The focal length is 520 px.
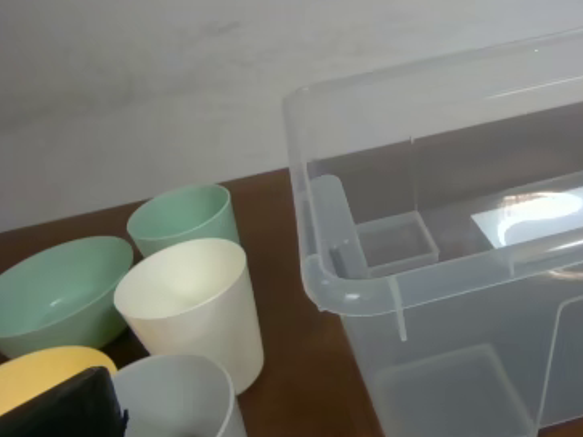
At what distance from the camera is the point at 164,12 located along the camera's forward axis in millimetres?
560

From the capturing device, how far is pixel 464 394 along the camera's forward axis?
22.2cm

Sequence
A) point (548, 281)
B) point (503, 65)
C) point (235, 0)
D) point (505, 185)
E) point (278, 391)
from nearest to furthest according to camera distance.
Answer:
1. point (548, 281)
2. point (278, 391)
3. point (503, 65)
4. point (505, 185)
5. point (235, 0)

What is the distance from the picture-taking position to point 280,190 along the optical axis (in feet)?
1.93

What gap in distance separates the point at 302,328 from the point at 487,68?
9.84 inches

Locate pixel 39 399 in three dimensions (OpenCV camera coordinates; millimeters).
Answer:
(-37, 27, 85)

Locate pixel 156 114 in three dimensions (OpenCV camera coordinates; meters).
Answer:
(-0.147, -0.116, 0.609)

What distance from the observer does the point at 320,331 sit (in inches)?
14.74

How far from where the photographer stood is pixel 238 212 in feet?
1.85

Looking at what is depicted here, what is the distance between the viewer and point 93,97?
0.60m

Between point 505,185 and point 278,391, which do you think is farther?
point 505,185

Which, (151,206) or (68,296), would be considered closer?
(151,206)

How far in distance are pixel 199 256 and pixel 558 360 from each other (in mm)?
227

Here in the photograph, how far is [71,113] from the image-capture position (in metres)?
0.61

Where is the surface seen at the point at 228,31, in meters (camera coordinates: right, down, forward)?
(-0.065, -0.200, 0.570)

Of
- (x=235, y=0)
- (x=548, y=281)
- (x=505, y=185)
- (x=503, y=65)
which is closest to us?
(x=548, y=281)

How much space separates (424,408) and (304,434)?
0.336 ft

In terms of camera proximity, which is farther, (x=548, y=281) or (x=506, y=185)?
(x=506, y=185)

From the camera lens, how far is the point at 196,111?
1.997 feet

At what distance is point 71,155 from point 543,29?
56.1 cm

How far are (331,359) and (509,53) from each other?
0.27 metres

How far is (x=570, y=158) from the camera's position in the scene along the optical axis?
17.36 inches
